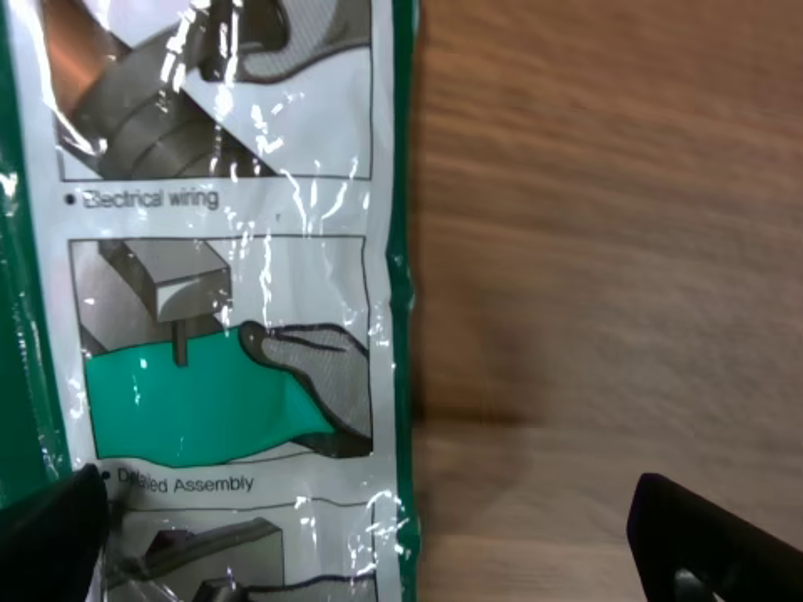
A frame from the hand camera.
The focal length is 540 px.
Query: Tell me whether the large green packet at x=144, y=149 is left or right of the end effector. Reply in plain English.
Result: For alignment with the large green packet at x=144, y=149, the direction of travel is left.
Query: Along the approach axis only, how far from the fingertips to the large green packet at x=144, y=149? Reply in plain English.
Result: The remaining forward travel before the fingers are even with the large green packet at x=144, y=149 is 2.2 centimetres.
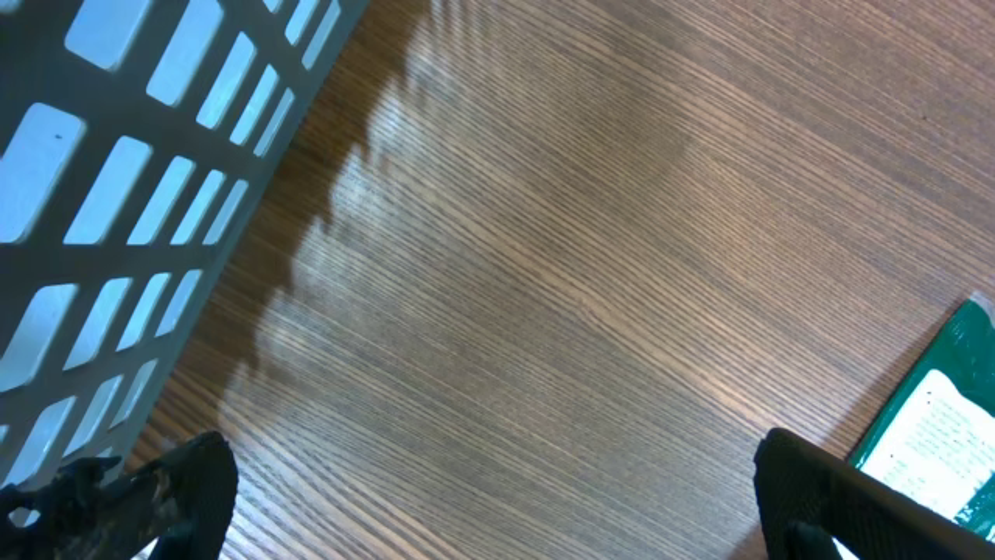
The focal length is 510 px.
Query: Tell me whether the grey basket at x=160, y=87 is left or right of the end effector. Reply in plain English.
Result: For alignment with the grey basket at x=160, y=87, the direction of travel is left.
Query: Along the approach axis only, how far from the fingertips to the large green packet at x=924, y=450? Reply in plain English.
Result: The remaining forward travel before the fingers are even with the large green packet at x=924, y=450 is 11.2 centimetres.
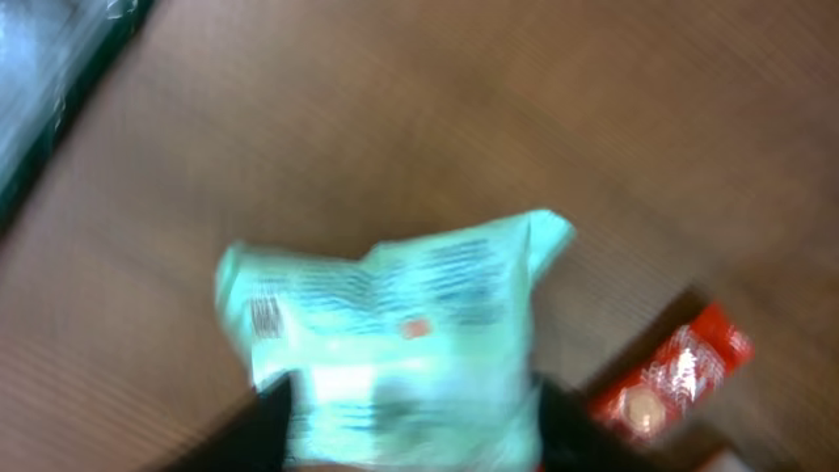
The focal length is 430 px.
Query: Along the approach axis only, how far from the fingertips to the pale green packet at x=397, y=327? Reply in plain English.
Result: The remaining forward travel before the fingers are even with the pale green packet at x=397, y=327 is 4.8 centimetres.
